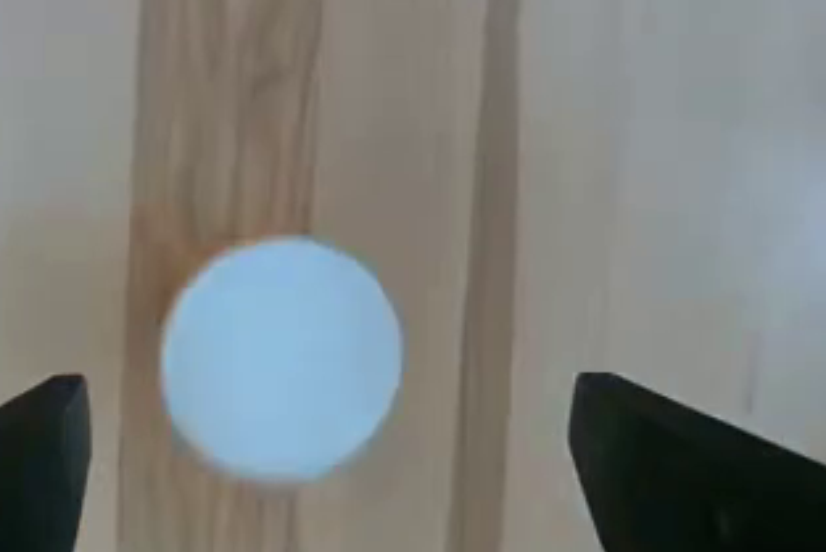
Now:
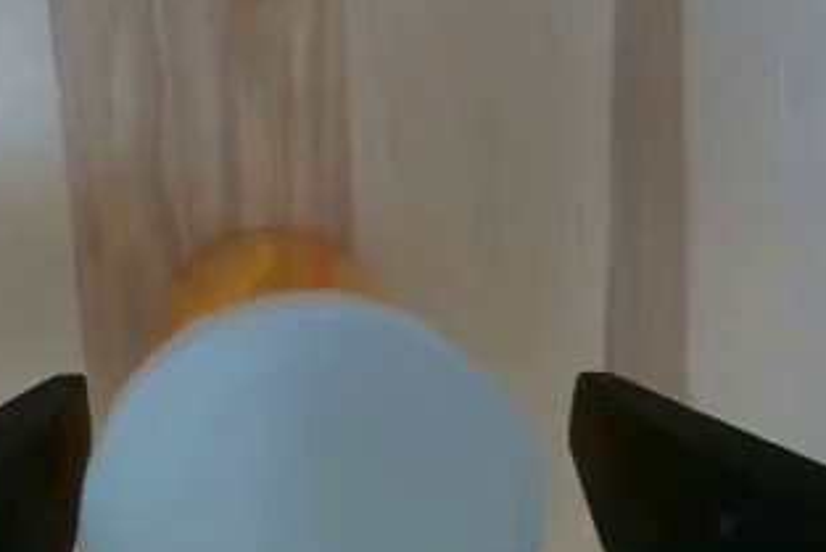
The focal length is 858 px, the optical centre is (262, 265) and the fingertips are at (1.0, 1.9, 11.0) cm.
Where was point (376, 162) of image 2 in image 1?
[327, 199]
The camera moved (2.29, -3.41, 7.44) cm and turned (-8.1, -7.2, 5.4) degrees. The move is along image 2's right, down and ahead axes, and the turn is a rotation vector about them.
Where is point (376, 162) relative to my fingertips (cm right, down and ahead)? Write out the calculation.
Same point in image 1: (327, 199)
Lens distortion: small
With the camera's turn undone = (327, 199) rotated by (8.1, 7.2, -5.4) degrees = (427, 61)
Parallax in y = 61 − 162 = -101 px
Pixels from centre = 61 − 265 = -204 px
Depth = (focal length × move down − pixels from centre × move ahead) / parallax = (858 × (-3.41) − (-204) × 7.44) / (-101) = (-2925.78 − (-1517.76)) / (-101) = -1408.02 / (-101) = 13.9 cm
Right of the camera = (x − centre x) × depth / focal length = (376 − 262) × 13.9 / 858 = 1.8 cm
Down from the camera = (y − centre y) × depth / focal length = (162 − 265) × 13.9 / 858 = -1.7 cm
Offset = (right, down, depth) − fingertips = (1.8, -1.7, 13.9) − (1.0, 1.9, 11.0) = (0.8, -3.6, 2.9) cm
Is that point where the fingertips would close? no
